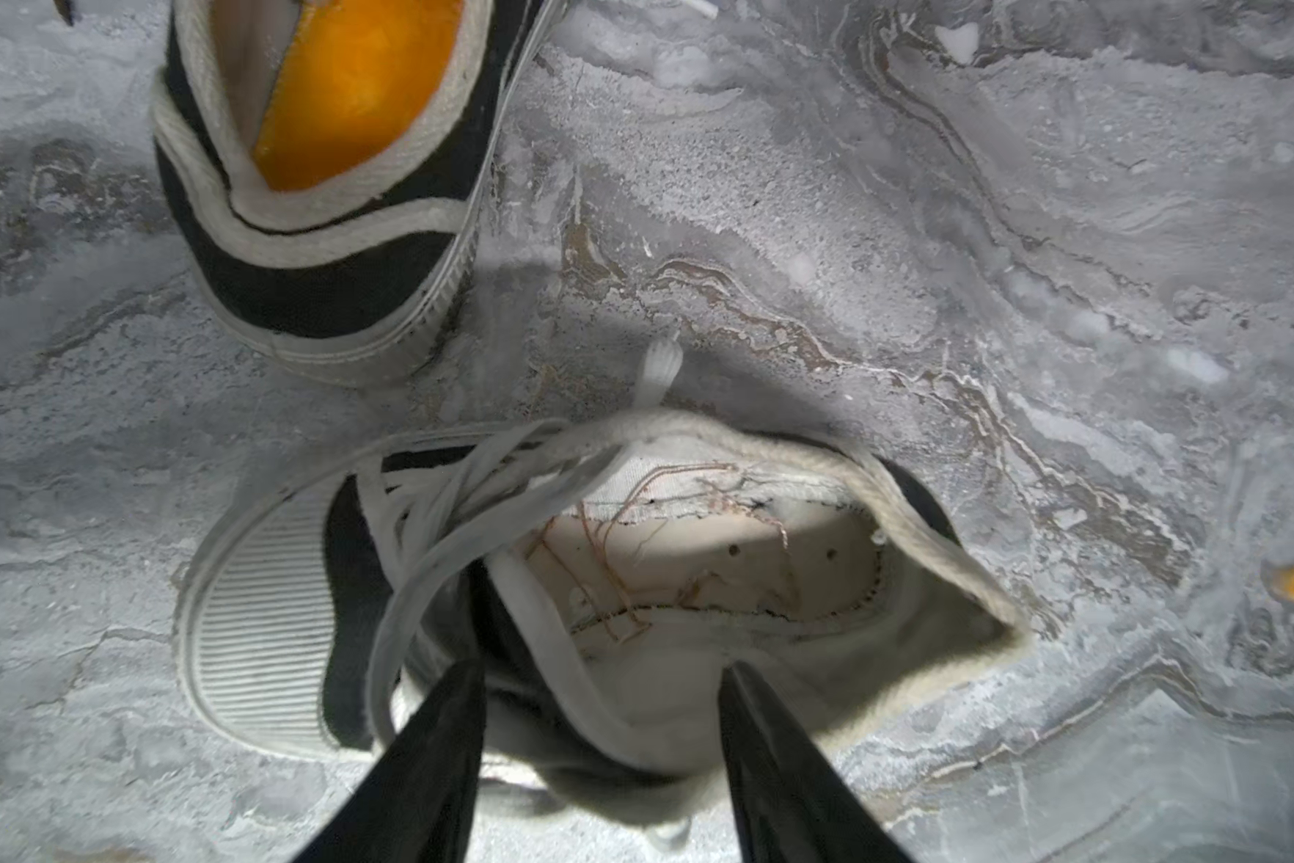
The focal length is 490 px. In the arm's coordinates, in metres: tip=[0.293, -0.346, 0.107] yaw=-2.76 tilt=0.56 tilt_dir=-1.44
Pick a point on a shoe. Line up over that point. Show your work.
Shoe: at (627, 552)
Where the gripper would land: (566, 576)
Offset right in the picture ≈ 0.022 m
Offset up in the picture ≈ 0.009 m
Picture right, in the arm's axes = (cos(yaw), sin(yaw)) = (cos(-2.76), sin(-2.76)) = (-0.928, -0.372)
Picture up, in the arm's axes = (-sin(yaw), cos(yaw)) = (0.372, -0.928)
Move = offset right · picture right + offset up · picture up = 0.022 · (-0.928, -0.372) + 0.009 · (0.372, -0.928) = (-0.017, -0.017) m
New position = tip + move = (0.293, -0.346) + (-0.017, -0.017) = (0.276, -0.363) m
Distance to move = √((-0.017)² + (-0.017)²) = 0.024 m
Already lined up (within 0.02 m)? 0.024 ≥ 0.02, so no
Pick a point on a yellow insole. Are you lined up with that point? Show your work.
Yellow insole: at (368, 53)
Where the gripper would land: (566, 576)
Offset right in the picture ≈ -0.063 m
Offset up in the picture ≈ 0.157 m
Picture right, in the arm's axes = (cos(yaw), sin(yaw)) = (cos(-2.76), sin(-2.76)) = (-0.928, -0.372)
Picture up, in the arm's axes = (-sin(yaw), cos(yaw)) = (0.372, -0.928)
Move = offset right · picture right + offset up · picture up = -0.063 · (-0.928, -0.372) + 0.157 · (0.372, -0.928) = (0.117, -0.122) m
New position = tip + move = (0.293, -0.346) + (0.117, -0.122) = (0.410, -0.468) m
Distance to move = √(0.117² + (-0.122)²) = 0.169 m
Lined up (within 0.02 m)? 0.169 ≥ 0.02, so no
